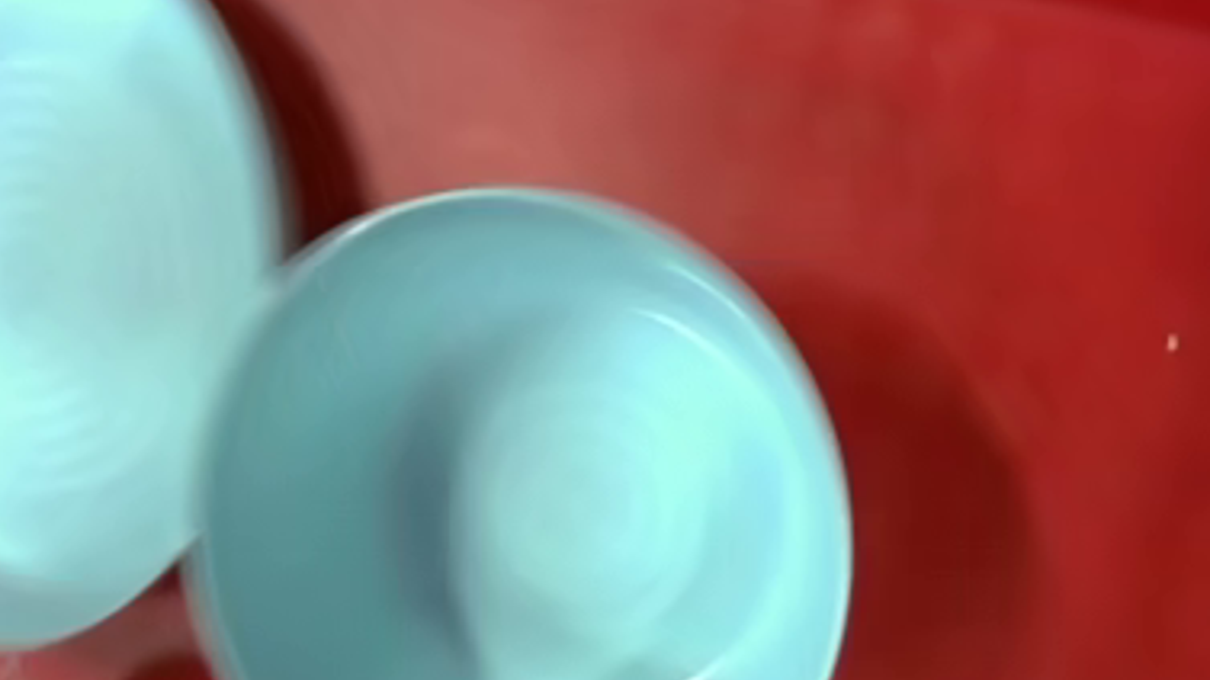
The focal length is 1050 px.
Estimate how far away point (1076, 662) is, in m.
0.20
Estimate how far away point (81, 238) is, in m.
0.26
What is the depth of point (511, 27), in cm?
22.3
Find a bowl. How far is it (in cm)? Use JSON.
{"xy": [515, 527], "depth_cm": 22.4}
